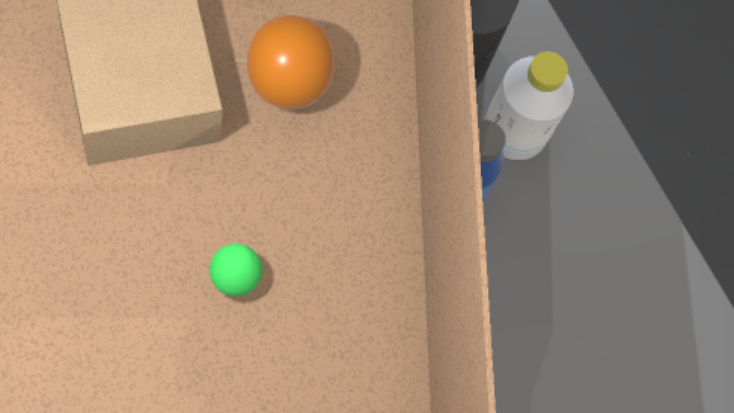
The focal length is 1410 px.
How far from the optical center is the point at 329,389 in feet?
3.735

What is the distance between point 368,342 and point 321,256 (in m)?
0.082

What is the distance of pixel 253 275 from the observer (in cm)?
112.8

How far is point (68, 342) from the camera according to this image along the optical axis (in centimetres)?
112.5

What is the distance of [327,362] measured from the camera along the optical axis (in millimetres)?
1146

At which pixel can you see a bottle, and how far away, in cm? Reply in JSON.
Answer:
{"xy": [531, 103], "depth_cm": 114.7}

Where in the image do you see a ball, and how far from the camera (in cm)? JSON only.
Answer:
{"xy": [235, 270], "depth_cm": 112.0}

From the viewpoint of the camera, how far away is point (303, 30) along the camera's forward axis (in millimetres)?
1163

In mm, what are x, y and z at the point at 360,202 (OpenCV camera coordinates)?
(-5, -3, 1198)

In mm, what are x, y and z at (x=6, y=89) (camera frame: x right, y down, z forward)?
(-307, -99, 1194)

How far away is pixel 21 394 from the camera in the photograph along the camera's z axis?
110.6 cm

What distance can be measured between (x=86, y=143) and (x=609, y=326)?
458mm

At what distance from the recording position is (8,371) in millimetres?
1111

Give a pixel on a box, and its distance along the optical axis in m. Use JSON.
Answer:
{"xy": [139, 64], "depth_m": 1.143}

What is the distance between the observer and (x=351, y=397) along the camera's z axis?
3.736ft
